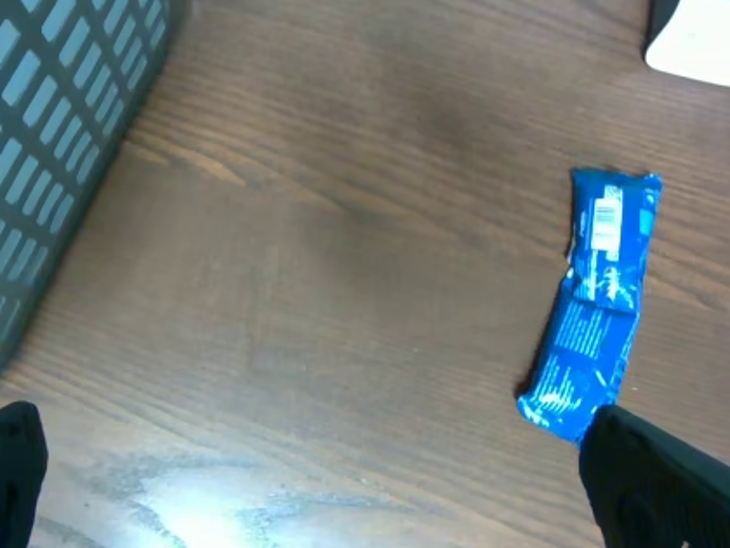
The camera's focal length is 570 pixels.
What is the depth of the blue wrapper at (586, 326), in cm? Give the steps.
Physical size ≈ 19.0 cm
Edges: (560, 436), (624, 174)
Size in the image = √((624 − 560)² + (436 − 174)²) = 270 px
Depth = focal length × physical size ÷ size in the image = 570 × 19.0 ÷ 270 = 40.1 cm
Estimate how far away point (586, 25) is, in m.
0.460
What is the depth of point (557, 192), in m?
0.422
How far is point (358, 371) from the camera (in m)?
0.387
